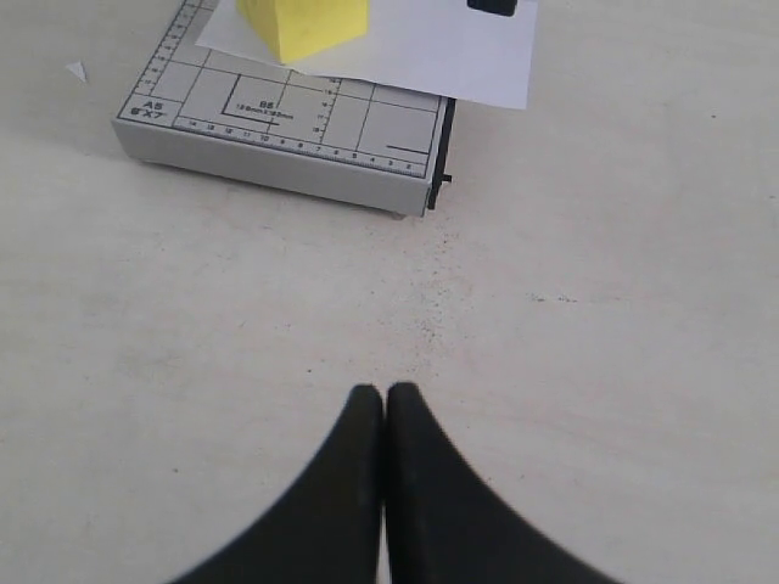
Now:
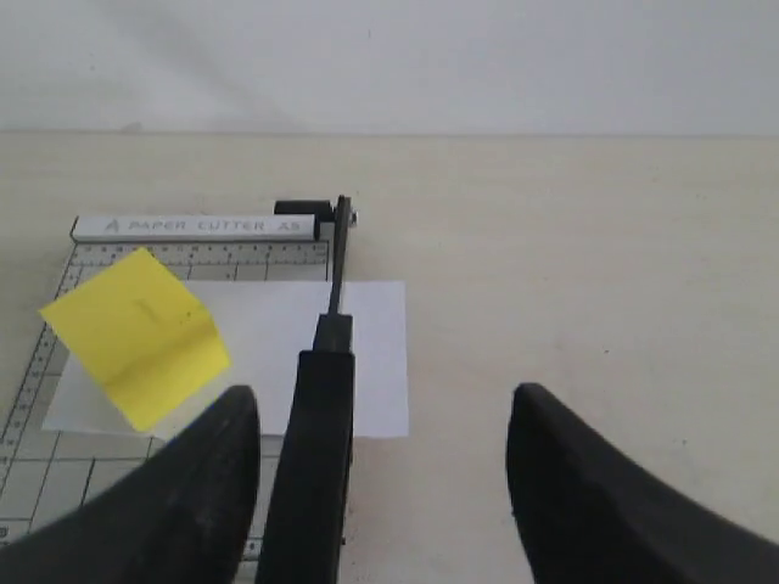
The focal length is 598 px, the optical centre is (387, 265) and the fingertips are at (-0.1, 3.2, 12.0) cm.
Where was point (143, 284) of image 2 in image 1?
out of view
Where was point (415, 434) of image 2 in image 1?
[521, 123]
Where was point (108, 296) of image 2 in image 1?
out of view
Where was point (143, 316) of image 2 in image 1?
out of view
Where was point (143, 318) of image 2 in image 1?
out of view
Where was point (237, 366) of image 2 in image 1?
[372, 36]
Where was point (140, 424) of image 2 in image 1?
[285, 56]
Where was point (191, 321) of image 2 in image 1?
out of view
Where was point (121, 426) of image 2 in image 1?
[265, 56]
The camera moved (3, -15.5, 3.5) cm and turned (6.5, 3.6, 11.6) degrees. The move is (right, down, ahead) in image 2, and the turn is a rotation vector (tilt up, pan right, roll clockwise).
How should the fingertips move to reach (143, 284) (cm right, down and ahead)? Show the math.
Match in image 1: out of view, so can't triangulate
Estimated depth ≈ 32.4 cm
Right of the camera = (x - centre x) * depth / focal length = (143 - 387) * 32.4 / 598 = -13.2 cm
Down from the camera = (y - centre y) * depth / focal length = (284 - 265) * 32.4 / 598 = 1.0 cm
From the fingertips = (right, down, depth) - fingertips = (-13.2, 1.0, 32.4) - (-0.1, 3.2, 12.0) = (-13.1, -2.2, 20.4) cm
Would closing now pinch that exact spot? no
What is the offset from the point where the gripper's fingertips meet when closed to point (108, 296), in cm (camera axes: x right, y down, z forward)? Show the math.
Match in image 1: out of view, so can't triangulate
Estimated depth ≈ 31.9 cm
Right of the camera ≈ -14.7 cm
Down from the camera ≈ 1.6 cm
From the fingertips = (right, down, depth) - fingertips = (-14.7, 1.6, 31.9) - (-0.1, 3.2, 12.0) = (-14.6, -1.6, 19.9) cm
Would closing now pinch that exact spot? no
